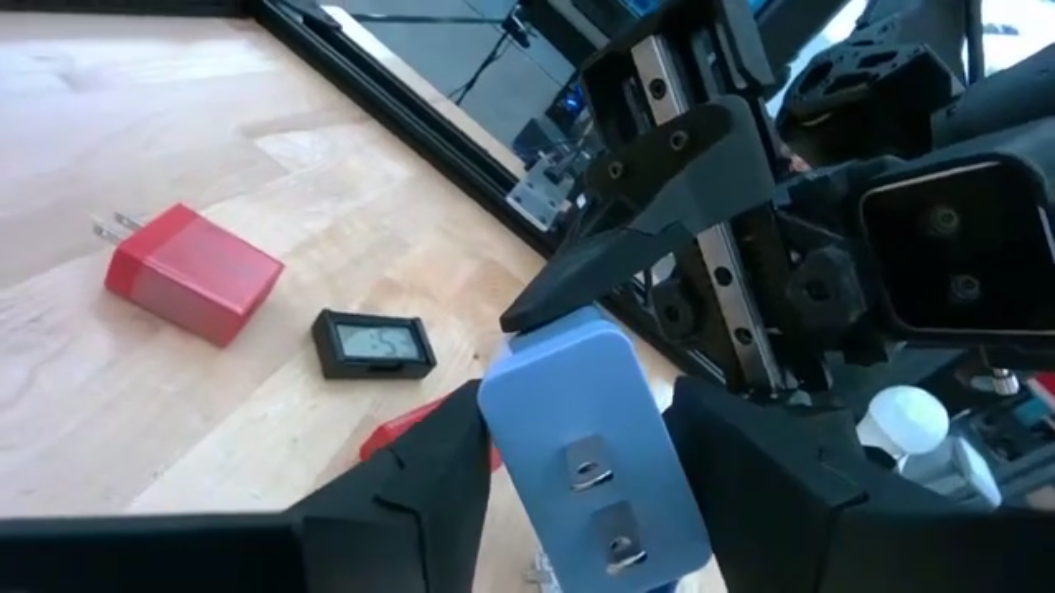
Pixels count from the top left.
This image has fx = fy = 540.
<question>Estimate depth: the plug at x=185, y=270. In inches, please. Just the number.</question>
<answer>9.1</answer>
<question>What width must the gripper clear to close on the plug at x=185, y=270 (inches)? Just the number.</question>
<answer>1.9</answer>
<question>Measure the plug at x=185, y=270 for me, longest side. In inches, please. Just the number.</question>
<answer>3.5</answer>
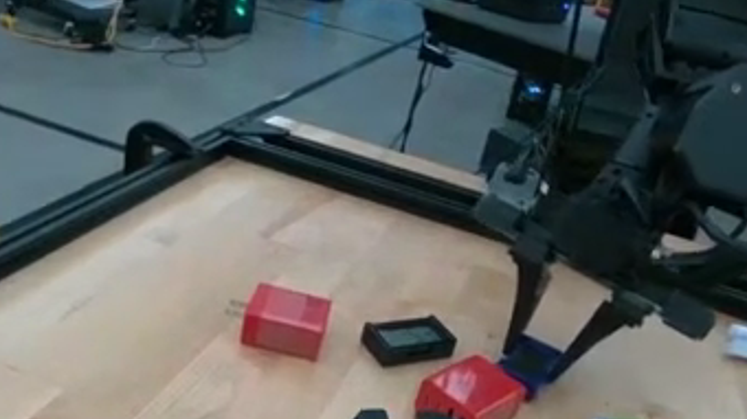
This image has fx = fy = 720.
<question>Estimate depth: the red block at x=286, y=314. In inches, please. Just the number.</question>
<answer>19.4</answer>
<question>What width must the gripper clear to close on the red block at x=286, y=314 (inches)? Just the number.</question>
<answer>2.1</answer>
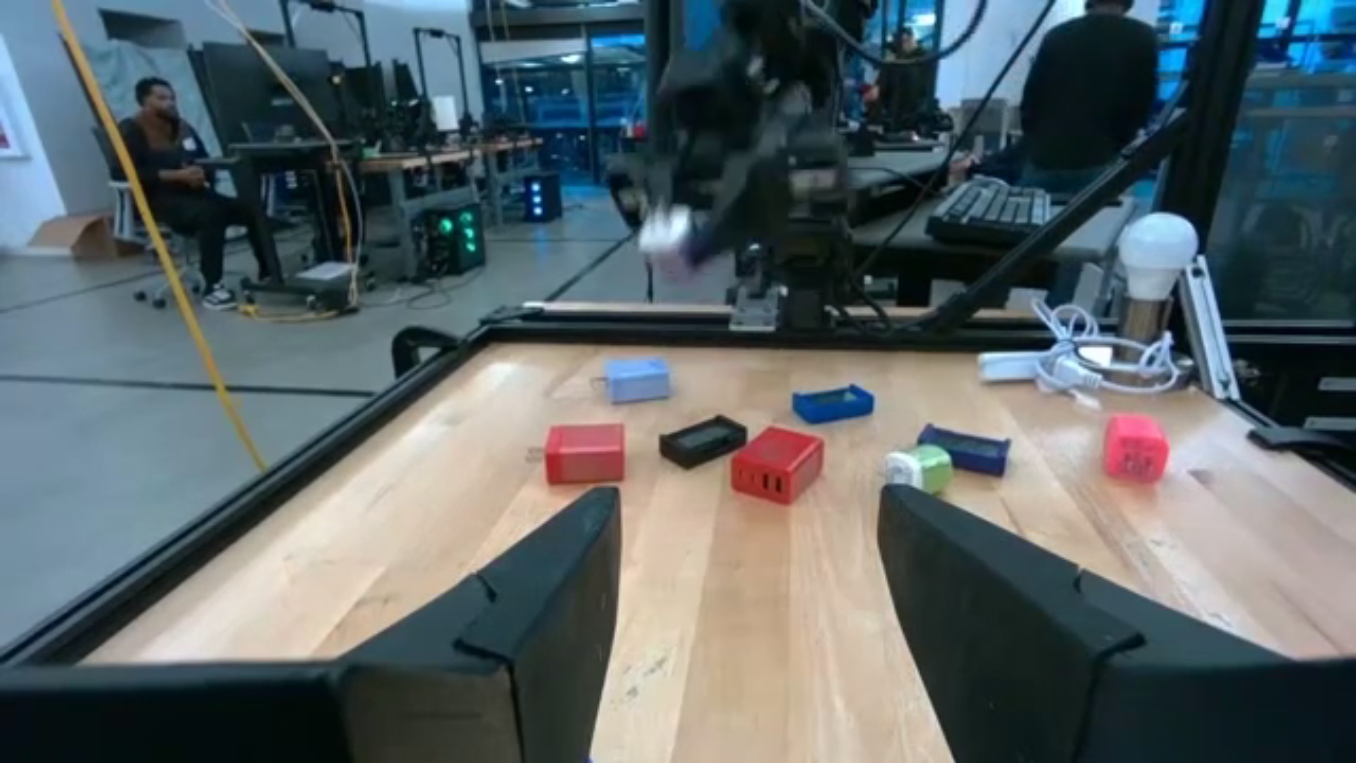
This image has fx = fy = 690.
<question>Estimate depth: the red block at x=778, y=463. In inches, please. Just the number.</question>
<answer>18.2</answer>
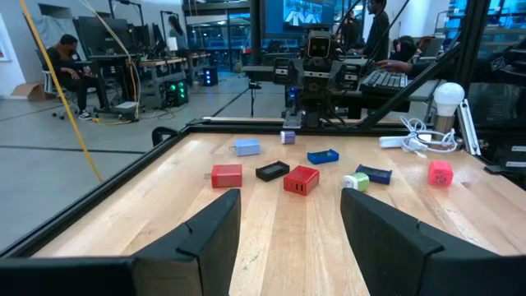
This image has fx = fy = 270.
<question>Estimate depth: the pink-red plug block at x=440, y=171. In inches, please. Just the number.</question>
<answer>18.5</answer>
